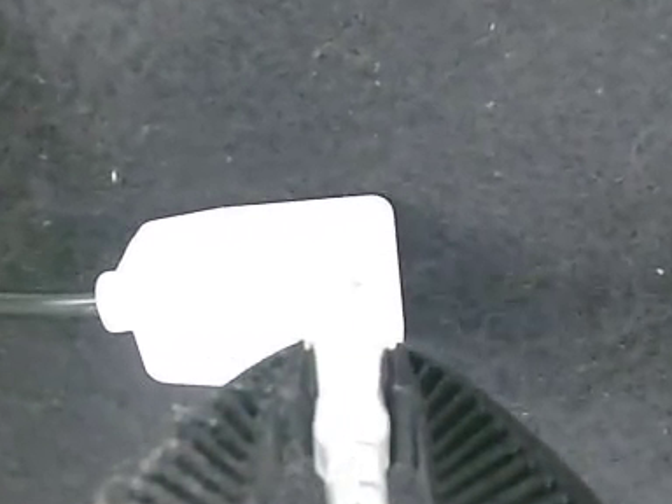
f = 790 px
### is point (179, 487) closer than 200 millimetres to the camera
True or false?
True.

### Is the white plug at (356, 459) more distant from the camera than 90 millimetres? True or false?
True.

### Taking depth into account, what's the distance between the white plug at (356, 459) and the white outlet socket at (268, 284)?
37 millimetres.

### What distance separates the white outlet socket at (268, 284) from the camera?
141 millimetres.

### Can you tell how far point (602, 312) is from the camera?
149 millimetres.

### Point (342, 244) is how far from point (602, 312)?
53 millimetres.

